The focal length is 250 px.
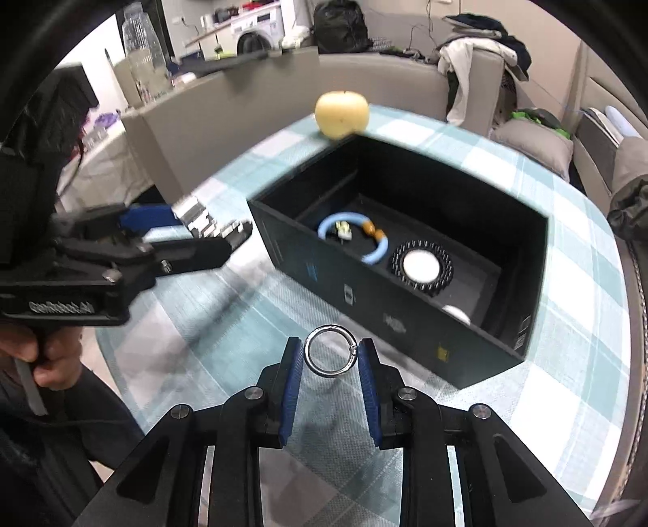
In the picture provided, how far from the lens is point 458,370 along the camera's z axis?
0.391 feet

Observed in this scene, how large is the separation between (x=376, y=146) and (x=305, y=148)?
0.163 m

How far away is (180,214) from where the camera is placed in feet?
0.484

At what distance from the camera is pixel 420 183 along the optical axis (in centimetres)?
18.2

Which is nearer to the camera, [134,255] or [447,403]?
[134,255]

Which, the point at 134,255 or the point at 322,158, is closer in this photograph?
the point at 134,255

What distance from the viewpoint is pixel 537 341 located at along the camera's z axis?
0.147 meters

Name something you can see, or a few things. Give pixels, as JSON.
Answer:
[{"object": "plain silver ring", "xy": [330, 352]}]

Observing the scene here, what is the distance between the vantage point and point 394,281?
0.339 feet

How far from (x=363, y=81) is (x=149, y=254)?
148.9 cm

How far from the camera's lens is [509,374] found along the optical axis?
0.138 meters

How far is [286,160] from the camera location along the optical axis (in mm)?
295

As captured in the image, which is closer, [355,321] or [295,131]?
[355,321]

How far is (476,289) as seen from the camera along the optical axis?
175 millimetres

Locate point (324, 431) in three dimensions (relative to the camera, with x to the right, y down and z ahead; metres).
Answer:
(-0.004, 0.092, 0.133)

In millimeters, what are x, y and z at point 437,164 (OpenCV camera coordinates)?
(78, -86, 159)

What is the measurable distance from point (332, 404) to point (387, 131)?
1.218 ft

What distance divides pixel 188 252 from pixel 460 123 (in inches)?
50.80
